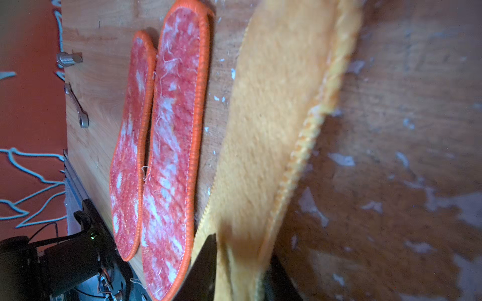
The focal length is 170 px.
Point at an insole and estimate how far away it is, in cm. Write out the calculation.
Location: (126, 183)
Edge pixels: (120, 255), (140, 31)
Size in the image = sqrt((140 - 120)^2 + (255 - 31)^2) = 225 px
Actual size ≈ 23.8 cm
Distance = focal length * actual size / size in the image = 170 * 23.8 / 225 = 18.0 cm
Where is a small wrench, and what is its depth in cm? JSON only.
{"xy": [82, 116], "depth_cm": 27.8}
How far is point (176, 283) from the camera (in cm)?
14.1
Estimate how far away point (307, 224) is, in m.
0.08
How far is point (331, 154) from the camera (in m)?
0.07
